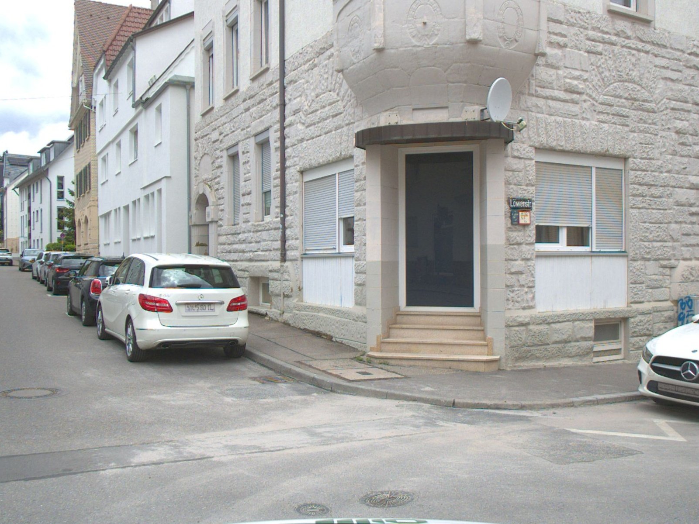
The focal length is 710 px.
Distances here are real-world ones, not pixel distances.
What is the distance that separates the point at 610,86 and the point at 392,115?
3.92m

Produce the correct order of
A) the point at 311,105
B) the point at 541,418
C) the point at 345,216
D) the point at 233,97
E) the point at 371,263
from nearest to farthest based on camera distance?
1. the point at 541,418
2. the point at 371,263
3. the point at 345,216
4. the point at 311,105
5. the point at 233,97

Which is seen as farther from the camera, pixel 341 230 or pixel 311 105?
pixel 311 105

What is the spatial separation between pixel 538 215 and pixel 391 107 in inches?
106

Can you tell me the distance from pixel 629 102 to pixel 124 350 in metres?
9.30

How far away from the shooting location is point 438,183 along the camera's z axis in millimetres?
10913

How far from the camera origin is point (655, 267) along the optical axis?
12.3m

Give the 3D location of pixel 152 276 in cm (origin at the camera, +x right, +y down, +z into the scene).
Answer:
(-289, 20, 1031)

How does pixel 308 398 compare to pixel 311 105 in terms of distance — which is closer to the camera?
pixel 308 398

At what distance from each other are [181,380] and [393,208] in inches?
157

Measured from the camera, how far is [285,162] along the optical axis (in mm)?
14115

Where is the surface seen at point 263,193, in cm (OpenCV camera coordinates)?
(-196, -149, 1598)

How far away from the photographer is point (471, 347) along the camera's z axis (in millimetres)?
10142

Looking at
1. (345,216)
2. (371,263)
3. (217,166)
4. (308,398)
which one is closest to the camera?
(308,398)

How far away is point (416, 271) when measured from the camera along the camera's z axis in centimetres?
1103

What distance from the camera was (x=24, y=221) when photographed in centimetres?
7891

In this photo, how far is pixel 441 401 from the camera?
25.9 feet

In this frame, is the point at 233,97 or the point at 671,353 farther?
the point at 233,97

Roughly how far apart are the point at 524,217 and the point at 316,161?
13.7 feet

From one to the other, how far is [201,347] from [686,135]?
9.16m

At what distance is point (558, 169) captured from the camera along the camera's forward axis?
11127mm

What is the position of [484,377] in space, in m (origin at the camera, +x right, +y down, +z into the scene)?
(1.81, 1.47, 9.51)

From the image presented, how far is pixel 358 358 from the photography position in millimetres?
10607
